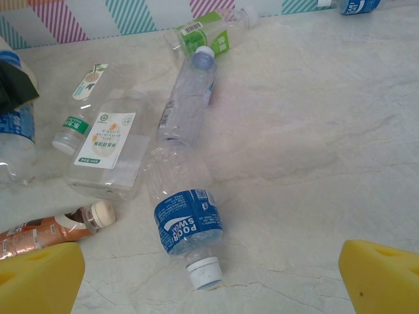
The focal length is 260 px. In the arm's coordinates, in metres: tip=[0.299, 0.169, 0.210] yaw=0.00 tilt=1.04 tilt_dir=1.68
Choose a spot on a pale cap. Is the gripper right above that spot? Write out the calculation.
Pale cap: at (204, 50)
Going straight down, the gripper lands at: (249, 298)
Gap right in the image ≈ -0.033 m
Gap up in the image ≈ 0.342 m
Image right, in the arm's axes = (cos(yaw), sin(yaw)) = (cos(0.00), sin(0.00)) = (1.000, 0.000)
Image up, in the arm's axes = (-sin(yaw), cos(yaw)) = (0.000, 1.000)
Move = gap right × image right + gap up × image up = -0.033 × (1.000, 0.000) + 0.342 × (0.000, 1.000) = (-0.033, 0.342) m
Target = tip + move = (0.299, 0.169) + (-0.033, 0.342) = (0.266, 0.511) m
Distance to move = √((-0.033)² + 0.342²) = 0.344 m
Lined up (within 0.02 m)? 0.344 ≥ 0.02, so no
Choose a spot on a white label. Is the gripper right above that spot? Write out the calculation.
White label: at (108, 147)
Going straight down, the gripper lands at: (249, 298)
Gap right in the image ≈ -0.160 m
Gap up in the image ≈ 0.171 m
Image right, in the arm's axes = (cos(yaw), sin(yaw)) = (cos(0.00), sin(0.00)) = (1.000, 0.000)
Image up, in the arm's axes = (-sin(yaw), cos(yaw)) = (0.000, 1.000)
Move = gap right × image right + gap up × image up = -0.160 × (1.000, 0.000) + 0.171 × (0.000, 1.000) = (-0.160, 0.171) m
Target = tip + move = (0.299, 0.169) + (-0.160, 0.171) = (0.139, 0.340) m
Distance to move = √((-0.160)² + 0.171²) = 0.234 m
Lined up (within 0.02 m)? 0.234 ≥ 0.02, so no
